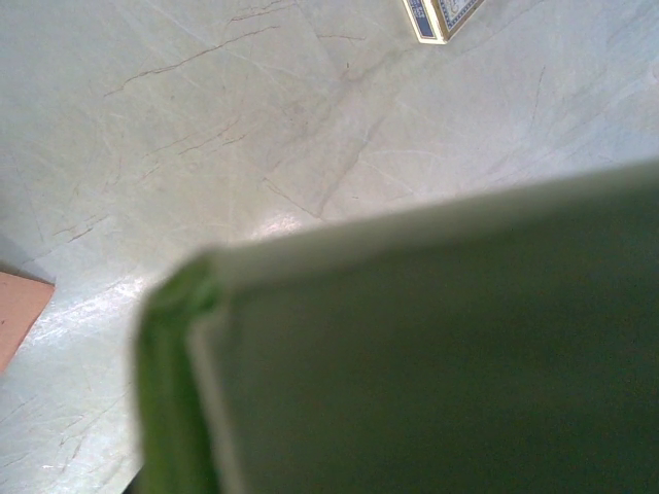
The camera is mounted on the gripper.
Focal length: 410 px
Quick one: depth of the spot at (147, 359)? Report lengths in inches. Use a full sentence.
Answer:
In camera coordinates, the spot at (147, 359) has a depth of 7.4 in.
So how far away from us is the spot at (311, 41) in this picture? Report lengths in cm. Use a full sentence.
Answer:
The distance between the lens and the spot at (311, 41) is 17.6 cm.
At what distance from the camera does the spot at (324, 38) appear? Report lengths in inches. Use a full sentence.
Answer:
Relative to the camera, the spot at (324, 38) sits at a depth of 7.1 in.
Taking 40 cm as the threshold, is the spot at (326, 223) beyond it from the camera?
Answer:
no
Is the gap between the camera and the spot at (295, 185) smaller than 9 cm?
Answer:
no
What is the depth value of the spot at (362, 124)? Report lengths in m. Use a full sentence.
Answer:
Looking through the camera, the spot at (362, 124) is about 0.212 m away.
